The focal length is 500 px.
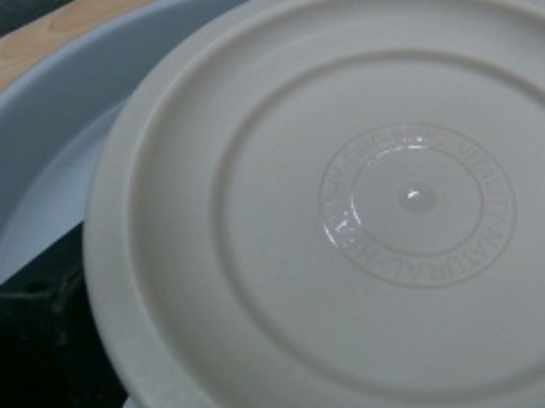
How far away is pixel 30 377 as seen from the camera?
0.243ft

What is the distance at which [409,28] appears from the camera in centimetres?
8.4

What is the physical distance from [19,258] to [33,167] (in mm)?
35

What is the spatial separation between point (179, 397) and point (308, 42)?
59 millimetres

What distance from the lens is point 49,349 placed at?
2.83 inches

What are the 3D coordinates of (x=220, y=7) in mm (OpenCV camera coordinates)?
(-22, -85, 222)

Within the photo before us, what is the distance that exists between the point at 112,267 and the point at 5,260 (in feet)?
0.484

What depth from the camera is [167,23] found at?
0.720 feet

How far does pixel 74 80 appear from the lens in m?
0.209

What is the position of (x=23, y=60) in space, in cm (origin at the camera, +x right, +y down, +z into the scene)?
(-12.5, -7.3, 27.6)

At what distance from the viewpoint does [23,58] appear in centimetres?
27.8

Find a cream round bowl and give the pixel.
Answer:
(418, 208)

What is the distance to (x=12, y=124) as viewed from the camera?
0.639 ft

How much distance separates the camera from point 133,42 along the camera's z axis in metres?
0.217

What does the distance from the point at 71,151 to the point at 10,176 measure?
2.6cm
